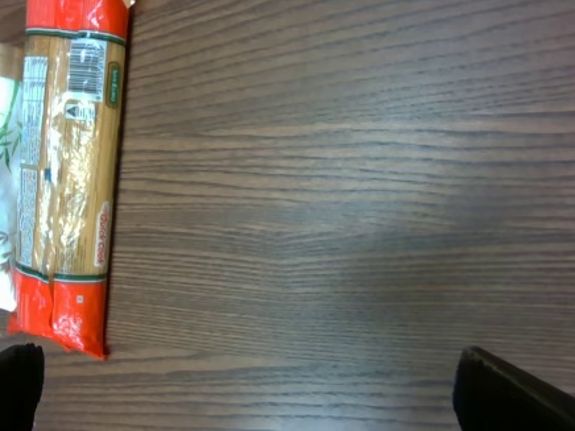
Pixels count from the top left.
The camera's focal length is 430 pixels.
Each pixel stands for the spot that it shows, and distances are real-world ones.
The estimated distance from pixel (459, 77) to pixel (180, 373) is 11.2 inches.
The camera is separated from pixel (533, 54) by 10.3 inches.
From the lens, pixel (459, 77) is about 10.7 inches away.
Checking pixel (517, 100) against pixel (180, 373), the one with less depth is pixel (517, 100).
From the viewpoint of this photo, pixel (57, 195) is 12.0 inches away.
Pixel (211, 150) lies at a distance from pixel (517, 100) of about 7.8 inches.
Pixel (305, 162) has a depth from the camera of 11.6 inches.
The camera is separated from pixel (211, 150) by 12.2 inches.
